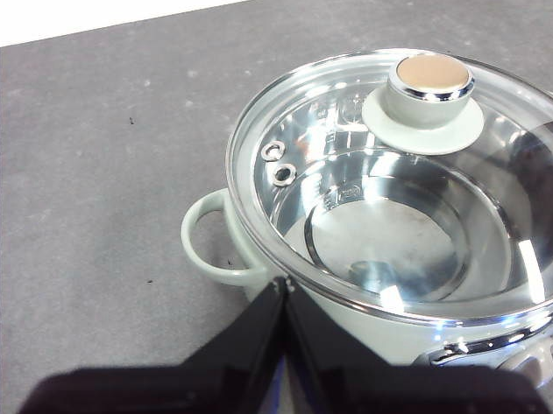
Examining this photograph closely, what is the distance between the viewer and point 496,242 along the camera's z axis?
0.322 m

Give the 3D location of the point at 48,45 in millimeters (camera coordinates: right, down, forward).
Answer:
(-369, -263, 656)

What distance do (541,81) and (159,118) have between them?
0.510 meters

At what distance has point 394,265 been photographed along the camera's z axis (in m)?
0.344

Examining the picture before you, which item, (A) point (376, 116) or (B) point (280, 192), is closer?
(A) point (376, 116)

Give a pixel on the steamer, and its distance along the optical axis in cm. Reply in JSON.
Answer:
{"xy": [260, 270], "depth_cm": 23.0}

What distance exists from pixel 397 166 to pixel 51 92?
492 millimetres

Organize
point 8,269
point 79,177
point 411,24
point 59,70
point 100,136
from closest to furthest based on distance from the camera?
point 8,269
point 79,177
point 100,136
point 59,70
point 411,24

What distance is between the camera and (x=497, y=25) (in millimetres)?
630

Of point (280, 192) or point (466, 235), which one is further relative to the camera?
point (466, 235)

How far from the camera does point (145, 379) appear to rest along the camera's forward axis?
0.055 metres

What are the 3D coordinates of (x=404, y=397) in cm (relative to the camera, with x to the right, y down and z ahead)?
(1.7, 2.5, 5.2)

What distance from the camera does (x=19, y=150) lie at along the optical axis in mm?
493

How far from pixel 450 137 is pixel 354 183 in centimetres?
15.3

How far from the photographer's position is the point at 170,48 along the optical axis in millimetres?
630

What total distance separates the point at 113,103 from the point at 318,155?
0.344 metres

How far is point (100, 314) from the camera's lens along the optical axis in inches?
13.77

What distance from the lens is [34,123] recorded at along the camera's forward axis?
1.723 ft
